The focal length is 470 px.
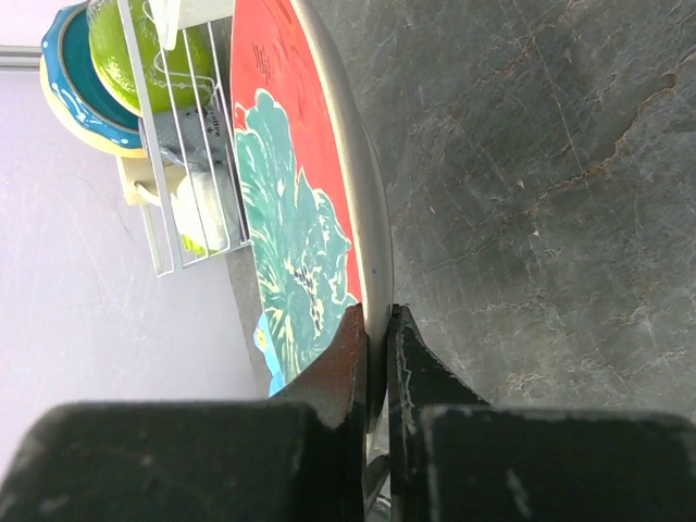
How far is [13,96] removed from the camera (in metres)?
0.84

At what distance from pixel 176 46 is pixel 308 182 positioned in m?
0.44

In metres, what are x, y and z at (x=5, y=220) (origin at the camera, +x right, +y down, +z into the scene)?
(-0.556, -0.066, 0.808)

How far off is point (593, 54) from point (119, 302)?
854 mm

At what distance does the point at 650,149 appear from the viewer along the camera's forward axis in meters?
0.16

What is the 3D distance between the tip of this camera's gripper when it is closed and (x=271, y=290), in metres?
0.16

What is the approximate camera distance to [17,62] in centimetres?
83.8

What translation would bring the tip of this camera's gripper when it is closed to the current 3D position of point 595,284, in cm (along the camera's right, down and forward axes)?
(9.4, -0.7, 4.0)

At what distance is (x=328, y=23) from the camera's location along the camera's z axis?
351 mm

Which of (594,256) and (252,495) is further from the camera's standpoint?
(594,256)

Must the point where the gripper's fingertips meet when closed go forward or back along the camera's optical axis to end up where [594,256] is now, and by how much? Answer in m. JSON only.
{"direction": "forward", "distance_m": 0.038}

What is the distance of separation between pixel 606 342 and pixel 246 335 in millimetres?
703

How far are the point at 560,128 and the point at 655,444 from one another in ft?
0.61

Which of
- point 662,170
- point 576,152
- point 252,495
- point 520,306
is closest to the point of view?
point 252,495

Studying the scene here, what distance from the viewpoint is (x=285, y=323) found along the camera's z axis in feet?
0.90

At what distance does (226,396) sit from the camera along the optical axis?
897 millimetres

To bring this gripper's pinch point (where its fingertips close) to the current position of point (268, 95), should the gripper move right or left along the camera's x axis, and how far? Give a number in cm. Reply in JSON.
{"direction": "left", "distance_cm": 5.0}

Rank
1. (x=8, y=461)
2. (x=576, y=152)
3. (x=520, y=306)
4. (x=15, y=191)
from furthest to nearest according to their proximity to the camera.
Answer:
(x=15, y=191), (x=8, y=461), (x=520, y=306), (x=576, y=152)

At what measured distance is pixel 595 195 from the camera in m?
0.18

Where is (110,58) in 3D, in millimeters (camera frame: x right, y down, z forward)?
(-268, -231, 554)

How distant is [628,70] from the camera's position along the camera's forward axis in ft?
0.53

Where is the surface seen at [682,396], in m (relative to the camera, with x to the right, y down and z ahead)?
(0.124, 0.050, 0.164)

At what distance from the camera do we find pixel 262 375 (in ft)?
2.56

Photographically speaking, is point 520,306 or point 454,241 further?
point 454,241

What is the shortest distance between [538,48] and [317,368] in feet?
0.56

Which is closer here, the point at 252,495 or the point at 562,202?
the point at 252,495

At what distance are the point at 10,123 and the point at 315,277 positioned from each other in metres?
0.85
